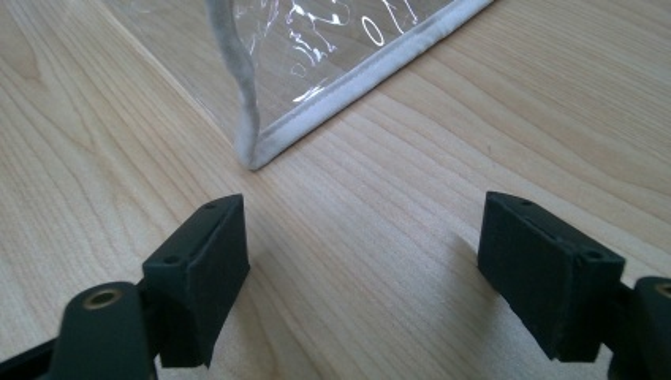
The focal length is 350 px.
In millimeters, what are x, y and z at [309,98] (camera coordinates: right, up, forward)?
(-10, 36, 138)

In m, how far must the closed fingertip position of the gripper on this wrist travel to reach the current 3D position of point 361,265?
0.018

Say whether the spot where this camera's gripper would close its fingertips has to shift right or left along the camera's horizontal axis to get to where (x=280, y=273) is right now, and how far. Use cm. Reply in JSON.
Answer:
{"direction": "left", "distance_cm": 2.5}

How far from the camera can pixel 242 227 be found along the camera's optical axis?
8.6cm

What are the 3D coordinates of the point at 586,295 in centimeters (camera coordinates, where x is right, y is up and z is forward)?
(4.4, -1.8, 5.9)

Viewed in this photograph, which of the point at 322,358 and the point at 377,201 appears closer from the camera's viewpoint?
the point at 322,358

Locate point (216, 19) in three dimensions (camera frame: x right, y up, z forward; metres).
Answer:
(-0.029, 0.041, 0.083)

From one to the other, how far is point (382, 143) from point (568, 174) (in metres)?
0.067

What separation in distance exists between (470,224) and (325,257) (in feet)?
0.160

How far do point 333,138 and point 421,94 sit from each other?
43mm

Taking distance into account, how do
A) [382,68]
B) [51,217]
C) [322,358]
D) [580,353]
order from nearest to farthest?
[580,353]
[322,358]
[51,217]
[382,68]

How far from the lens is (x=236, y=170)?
122 mm

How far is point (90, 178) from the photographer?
0.120 m

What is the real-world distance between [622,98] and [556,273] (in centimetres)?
12.2

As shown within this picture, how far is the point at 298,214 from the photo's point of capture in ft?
0.372

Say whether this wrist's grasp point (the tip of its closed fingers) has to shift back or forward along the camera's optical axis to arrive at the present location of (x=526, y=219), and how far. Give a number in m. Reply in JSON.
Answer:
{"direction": "back", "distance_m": 0.040}

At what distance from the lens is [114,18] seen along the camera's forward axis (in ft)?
0.543

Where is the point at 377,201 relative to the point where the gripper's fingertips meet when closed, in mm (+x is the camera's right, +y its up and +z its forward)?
(5, 2, 4)

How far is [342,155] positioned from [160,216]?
0.065 m

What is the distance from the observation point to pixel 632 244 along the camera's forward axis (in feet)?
0.356

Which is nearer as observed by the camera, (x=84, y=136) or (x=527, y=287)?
(x=527, y=287)

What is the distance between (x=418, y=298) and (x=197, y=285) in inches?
2.53

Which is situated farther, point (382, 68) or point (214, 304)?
point (382, 68)

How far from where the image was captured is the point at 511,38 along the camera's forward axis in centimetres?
16.0

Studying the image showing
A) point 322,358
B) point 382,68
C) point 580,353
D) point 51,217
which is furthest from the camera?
point 382,68

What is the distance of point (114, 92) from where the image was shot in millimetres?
141

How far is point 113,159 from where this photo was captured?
12.4cm
